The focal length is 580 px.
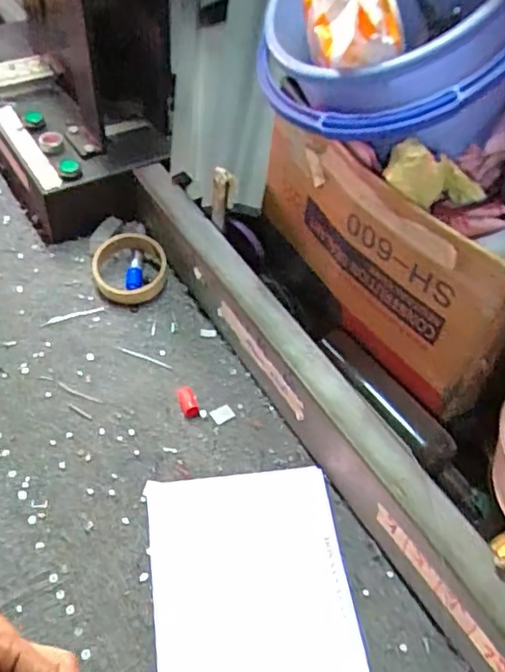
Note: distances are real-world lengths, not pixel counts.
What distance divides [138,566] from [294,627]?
0.141 m

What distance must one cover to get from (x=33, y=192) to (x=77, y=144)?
3.78 inches

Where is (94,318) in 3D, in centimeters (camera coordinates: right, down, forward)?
(-18.7, -2.0, 68.3)

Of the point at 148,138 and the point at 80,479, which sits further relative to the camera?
the point at 148,138

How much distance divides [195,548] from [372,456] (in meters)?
0.176

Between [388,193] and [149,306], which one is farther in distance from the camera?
[149,306]

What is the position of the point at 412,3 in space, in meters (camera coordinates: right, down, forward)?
(0.148, -0.309, 0.561)

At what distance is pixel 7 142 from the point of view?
2.722 ft

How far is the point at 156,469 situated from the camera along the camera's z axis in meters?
0.559

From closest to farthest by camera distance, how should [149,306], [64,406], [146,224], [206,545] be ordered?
1. [206,545]
2. [64,406]
3. [149,306]
4. [146,224]

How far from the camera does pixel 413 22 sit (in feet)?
1.887

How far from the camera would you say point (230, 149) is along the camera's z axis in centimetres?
71.6

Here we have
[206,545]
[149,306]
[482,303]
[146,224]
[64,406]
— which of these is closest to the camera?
[482,303]

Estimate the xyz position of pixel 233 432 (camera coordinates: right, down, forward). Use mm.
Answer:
(-20, 99, 594)

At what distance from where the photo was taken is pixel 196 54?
31.83 inches

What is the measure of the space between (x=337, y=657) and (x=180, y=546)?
0.513 feet

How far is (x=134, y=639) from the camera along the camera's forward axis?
0.456 meters

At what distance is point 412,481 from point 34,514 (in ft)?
1.098

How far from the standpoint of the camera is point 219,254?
0.649 m

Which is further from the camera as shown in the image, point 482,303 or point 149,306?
point 149,306

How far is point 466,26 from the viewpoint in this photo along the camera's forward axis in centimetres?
41.8

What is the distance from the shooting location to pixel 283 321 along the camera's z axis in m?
0.594

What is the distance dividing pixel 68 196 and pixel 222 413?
361mm
